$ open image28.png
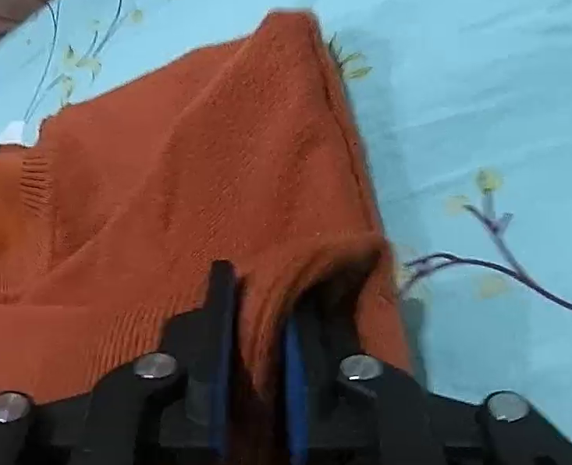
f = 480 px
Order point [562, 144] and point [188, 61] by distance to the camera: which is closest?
Point [562, 144].
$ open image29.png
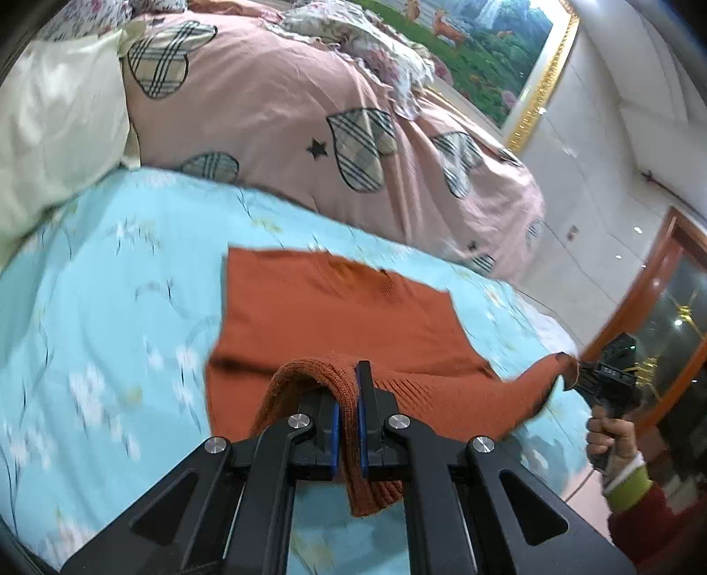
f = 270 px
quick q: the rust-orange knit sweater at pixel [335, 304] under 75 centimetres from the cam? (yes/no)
Yes.
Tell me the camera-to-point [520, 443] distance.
Around 36.3 centimetres.
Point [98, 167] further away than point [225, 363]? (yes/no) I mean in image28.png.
Yes.
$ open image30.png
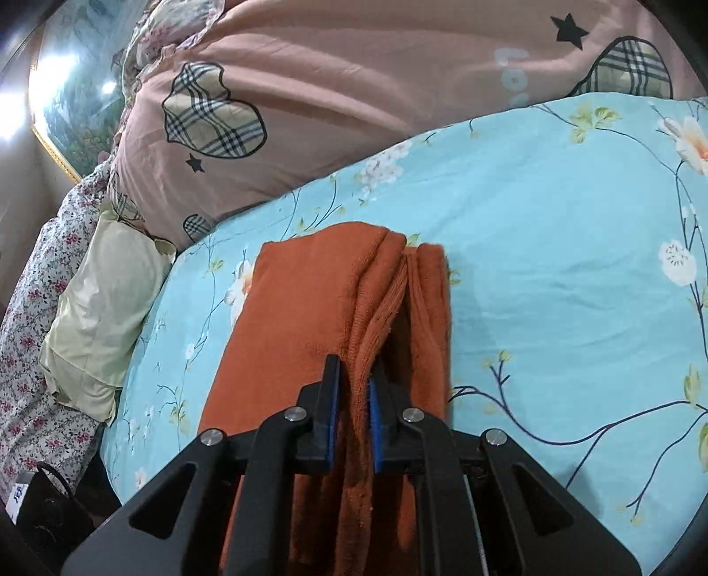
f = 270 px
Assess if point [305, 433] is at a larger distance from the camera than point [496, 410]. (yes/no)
No.
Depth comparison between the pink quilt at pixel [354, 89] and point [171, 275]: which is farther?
Point [171, 275].
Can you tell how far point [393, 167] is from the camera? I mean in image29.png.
Around 58.5 centimetres.
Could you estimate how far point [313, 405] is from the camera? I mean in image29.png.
Around 8.9 centimetres.
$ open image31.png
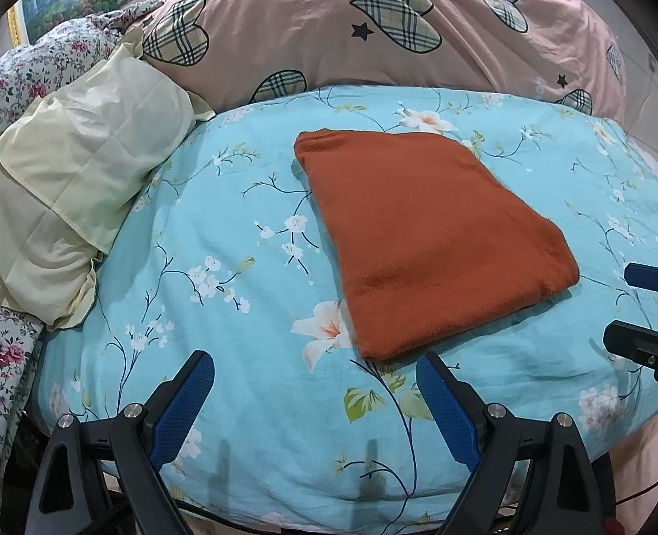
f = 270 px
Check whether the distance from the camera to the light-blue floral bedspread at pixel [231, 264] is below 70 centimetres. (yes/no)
Yes.
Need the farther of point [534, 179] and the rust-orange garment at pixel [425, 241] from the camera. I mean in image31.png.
Point [534, 179].
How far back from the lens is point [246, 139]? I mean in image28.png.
Around 15.1 centimetres.
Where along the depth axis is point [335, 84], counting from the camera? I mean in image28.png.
Around 15.2 centimetres.
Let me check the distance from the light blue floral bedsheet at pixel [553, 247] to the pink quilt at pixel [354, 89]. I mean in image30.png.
Around 26.4 centimetres.
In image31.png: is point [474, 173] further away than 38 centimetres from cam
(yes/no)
No.
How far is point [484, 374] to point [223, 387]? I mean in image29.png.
Around 45.7 centimetres.
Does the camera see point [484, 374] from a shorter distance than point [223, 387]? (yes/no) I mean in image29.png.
No.
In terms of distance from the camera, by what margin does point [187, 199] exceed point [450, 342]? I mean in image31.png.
Around 17.9 centimetres.
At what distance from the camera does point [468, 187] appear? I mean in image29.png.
Around 70.1 centimetres.
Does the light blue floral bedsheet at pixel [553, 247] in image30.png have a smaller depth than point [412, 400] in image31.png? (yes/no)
Yes.
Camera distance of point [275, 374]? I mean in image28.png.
Around 9.5 centimetres.
